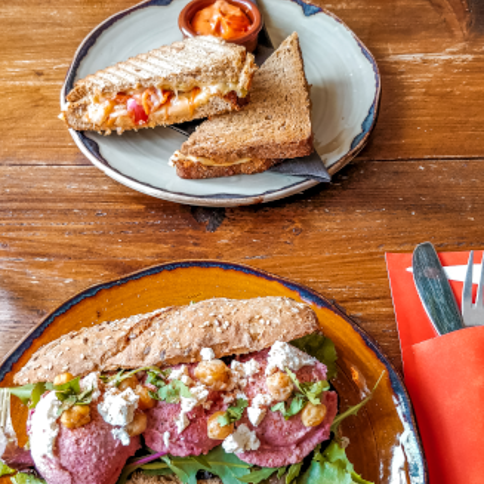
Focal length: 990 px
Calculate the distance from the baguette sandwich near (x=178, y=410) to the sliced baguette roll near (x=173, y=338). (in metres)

0.047 m

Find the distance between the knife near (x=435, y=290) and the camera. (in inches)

25.9 in

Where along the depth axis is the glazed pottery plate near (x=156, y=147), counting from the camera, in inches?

30.8 in

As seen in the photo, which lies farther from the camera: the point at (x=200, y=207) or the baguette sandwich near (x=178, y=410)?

The point at (x=200, y=207)

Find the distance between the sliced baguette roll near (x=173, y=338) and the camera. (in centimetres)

59.8 cm

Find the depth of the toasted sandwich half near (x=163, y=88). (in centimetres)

83.2 cm

